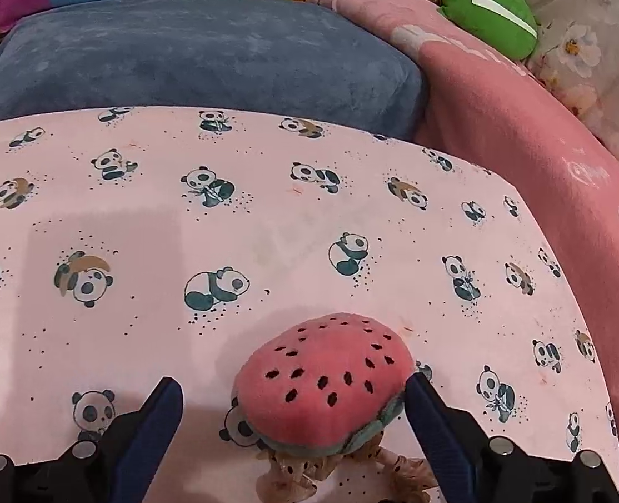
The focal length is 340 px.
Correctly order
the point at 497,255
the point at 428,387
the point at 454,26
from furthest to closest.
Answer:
the point at 454,26 → the point at 497,255 → the point at 428,387

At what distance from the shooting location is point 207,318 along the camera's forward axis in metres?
0.15

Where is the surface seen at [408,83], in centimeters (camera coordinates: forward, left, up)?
(55.0, -18.0, 30.7)

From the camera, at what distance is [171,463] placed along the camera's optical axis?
11.0 centimetres

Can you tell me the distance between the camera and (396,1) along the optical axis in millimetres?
665

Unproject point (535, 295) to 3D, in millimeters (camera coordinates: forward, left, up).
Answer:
(240, -191, -32)

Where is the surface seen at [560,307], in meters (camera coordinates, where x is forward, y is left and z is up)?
(0.246, -0.229, -0.044)

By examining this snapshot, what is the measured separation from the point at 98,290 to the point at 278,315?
92mm

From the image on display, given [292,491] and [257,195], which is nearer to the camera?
[292,491]

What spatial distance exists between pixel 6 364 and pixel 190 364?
96 millimetres

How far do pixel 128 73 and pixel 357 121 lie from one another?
0.37 m

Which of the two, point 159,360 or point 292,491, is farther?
point 159,360

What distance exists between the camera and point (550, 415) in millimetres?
175

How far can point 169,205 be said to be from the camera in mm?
188

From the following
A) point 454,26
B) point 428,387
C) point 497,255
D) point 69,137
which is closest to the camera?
point 428,387

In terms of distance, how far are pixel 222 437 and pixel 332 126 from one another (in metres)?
0.26

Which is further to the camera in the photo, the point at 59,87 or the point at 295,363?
the point at 59,87

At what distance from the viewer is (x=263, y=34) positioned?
453 millimetres

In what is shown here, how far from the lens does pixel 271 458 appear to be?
124 millimetres

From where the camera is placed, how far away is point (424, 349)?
6.97 inches

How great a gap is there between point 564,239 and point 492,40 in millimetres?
807

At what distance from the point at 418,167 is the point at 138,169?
0.752 ft

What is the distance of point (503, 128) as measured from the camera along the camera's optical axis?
44.4 cm
